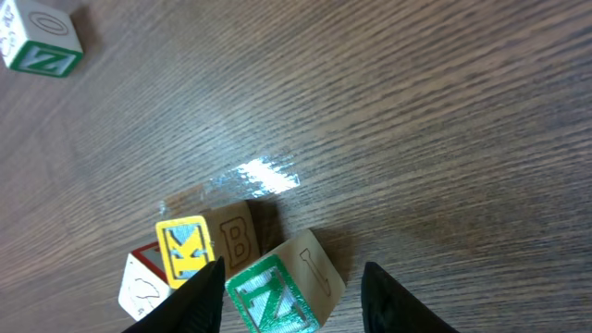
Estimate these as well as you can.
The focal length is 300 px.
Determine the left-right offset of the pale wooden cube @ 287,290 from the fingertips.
0.2 centimeters left

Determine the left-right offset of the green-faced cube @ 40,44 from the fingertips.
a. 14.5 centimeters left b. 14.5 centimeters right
a.

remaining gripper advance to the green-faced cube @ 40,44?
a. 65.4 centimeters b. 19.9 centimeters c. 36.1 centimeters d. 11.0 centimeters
d.

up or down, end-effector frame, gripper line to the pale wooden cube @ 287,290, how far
1.0 centimeters down

